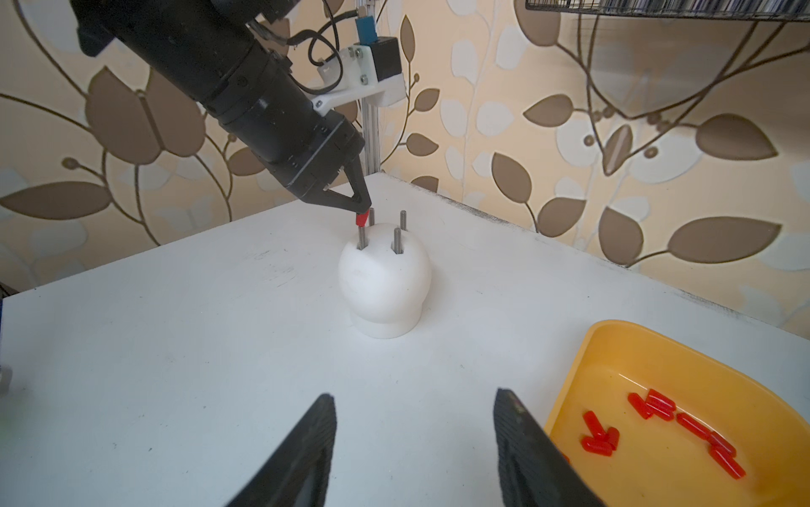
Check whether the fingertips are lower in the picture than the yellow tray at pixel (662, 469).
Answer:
no
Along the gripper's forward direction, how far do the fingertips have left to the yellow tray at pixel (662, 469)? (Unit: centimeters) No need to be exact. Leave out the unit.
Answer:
8
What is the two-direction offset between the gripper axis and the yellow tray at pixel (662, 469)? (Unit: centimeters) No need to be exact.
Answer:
right: 22, down: 19
